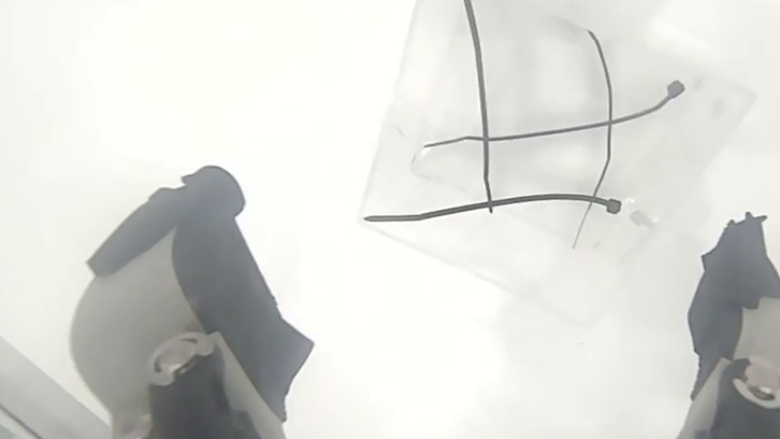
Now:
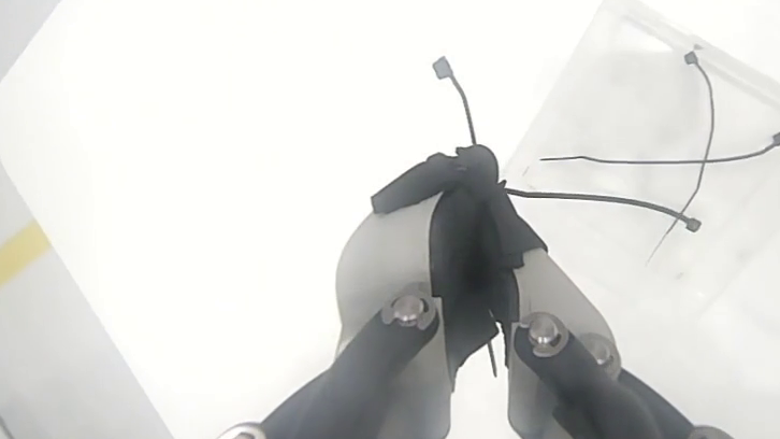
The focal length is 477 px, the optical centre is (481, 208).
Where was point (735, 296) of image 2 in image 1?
[643, 258]
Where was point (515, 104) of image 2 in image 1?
[381, 72]
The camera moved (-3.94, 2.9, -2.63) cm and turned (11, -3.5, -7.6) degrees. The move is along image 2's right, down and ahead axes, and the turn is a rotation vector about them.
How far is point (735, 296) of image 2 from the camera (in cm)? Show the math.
In image 1: (643, 258)
Lens distortion: small
With the camera's turn undone = (643, 258) rotated by (-11, 3.5, 7.6) degrees = (669, 381)
Disparity in y = 381 − 296 = 85 px
Pixels from centre = 381 − 208 = 173 px
Depth = (focal length × move down − pixels from centre × move ahead) / disparity = (477 × 2.9 − 173 × (-2.63)) / 85 = (1383.3 − (-454.99)) / 85 = 1838.29 / 85 = 21.6 cm
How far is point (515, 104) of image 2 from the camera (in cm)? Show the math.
In image 1: (381, 72)
Lens distortion: small
With the camera's turn undone = (381, 72) rotated by (-11, 3.5, 7.6) degrees = (426, 158)
Disparity in x = 426 − 515 = -89 px
Pixels from centre = 426 − 481 = -55 px
Depth = (focal length × move right − pixels from centre × move ahead) / disparity = (477 × (-3.94) − (-55) × (-2.63)) / (-89) = (-1879.38 − 144.65) / (-89) = -2024.03 / (-89) = 22.7 cm
